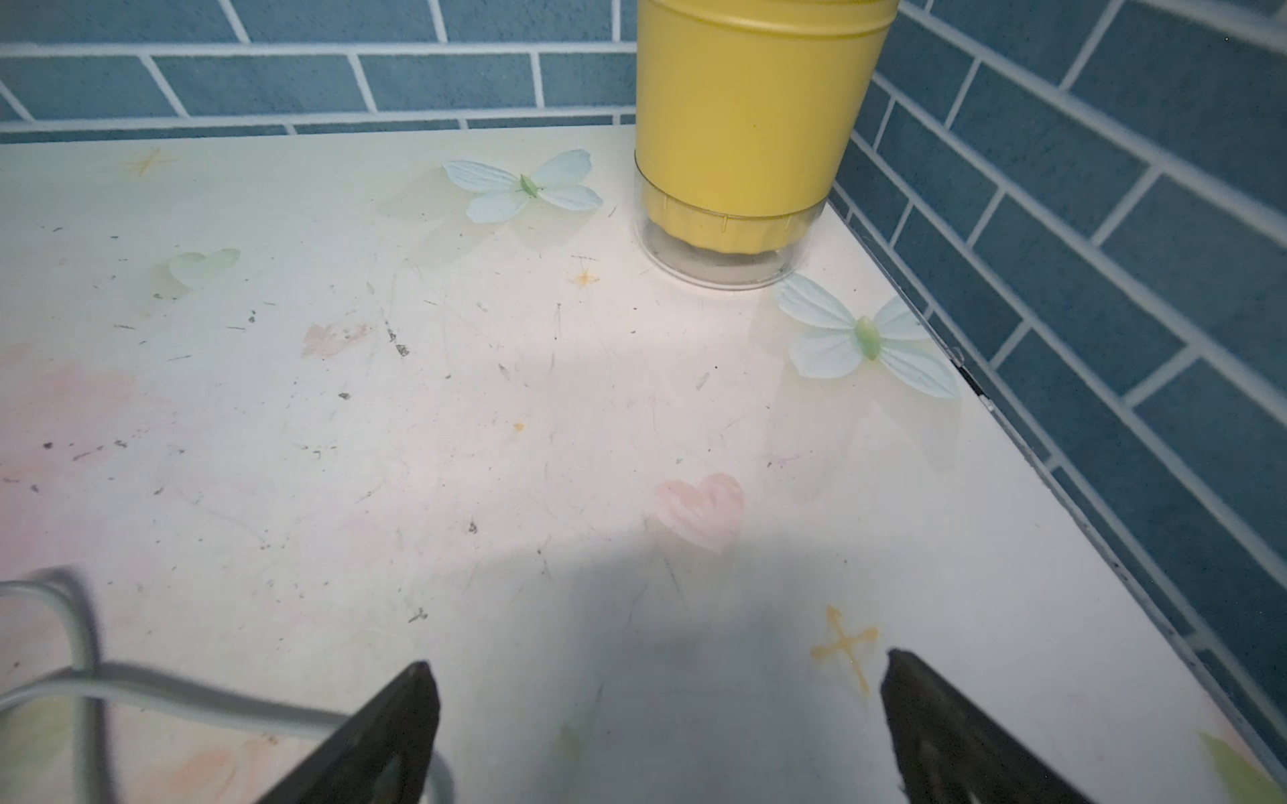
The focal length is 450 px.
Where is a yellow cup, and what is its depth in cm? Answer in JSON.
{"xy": [753, 71], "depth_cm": 17.7}
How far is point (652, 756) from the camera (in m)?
0.136
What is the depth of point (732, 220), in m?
0.230
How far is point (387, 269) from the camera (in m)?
0.264
